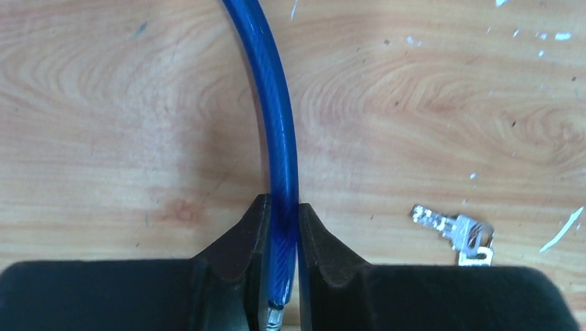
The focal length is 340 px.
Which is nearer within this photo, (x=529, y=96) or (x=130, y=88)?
(x=130, y=88)

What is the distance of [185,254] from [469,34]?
0.16m

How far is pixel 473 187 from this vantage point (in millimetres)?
173

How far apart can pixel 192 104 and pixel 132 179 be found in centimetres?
4.0

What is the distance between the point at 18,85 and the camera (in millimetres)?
122

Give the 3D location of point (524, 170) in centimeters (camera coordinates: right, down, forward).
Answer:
(12.2, 0.2, 17.8)

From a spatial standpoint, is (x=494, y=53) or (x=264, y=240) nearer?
(x=264, y=240)

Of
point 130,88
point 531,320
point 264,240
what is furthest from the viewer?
point 130,88

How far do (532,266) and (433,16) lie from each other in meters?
0.15

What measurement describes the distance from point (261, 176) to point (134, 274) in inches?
4.56

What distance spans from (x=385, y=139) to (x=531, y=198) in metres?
0.10

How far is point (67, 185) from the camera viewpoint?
133 mm

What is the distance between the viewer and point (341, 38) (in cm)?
14.2

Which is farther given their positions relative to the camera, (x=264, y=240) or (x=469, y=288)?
(x=264, y=240)

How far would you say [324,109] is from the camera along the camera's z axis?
14.8 centimetres

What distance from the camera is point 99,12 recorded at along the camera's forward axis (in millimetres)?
122

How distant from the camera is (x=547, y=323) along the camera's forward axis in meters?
0.03

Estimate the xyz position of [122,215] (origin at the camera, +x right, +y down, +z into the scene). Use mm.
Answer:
(-73, 22, 141)

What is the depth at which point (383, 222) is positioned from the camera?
0.17 metres

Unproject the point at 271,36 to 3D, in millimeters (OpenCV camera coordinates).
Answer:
(-9, -52, 134)

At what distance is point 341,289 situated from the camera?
1.71 inches

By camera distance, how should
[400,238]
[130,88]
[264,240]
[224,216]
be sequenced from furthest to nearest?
[400,238]
[224,216]
[130,88]
[264,240]

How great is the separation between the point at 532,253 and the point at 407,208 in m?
0.09
